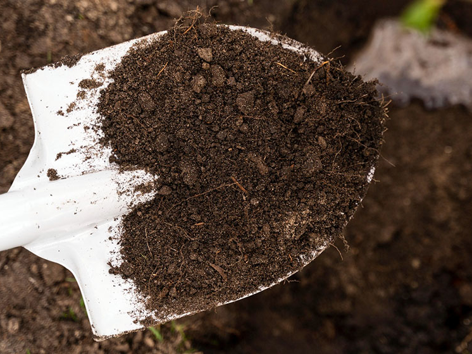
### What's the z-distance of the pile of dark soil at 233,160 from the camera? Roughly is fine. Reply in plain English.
I'd estimate 36 centimeters.

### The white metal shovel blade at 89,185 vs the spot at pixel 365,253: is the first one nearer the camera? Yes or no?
yes

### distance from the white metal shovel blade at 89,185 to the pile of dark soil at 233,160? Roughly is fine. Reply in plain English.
It's about 10 centimeters.

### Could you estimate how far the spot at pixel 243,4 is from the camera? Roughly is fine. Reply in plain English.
Roughly 46 centimeters from the viewpoint.

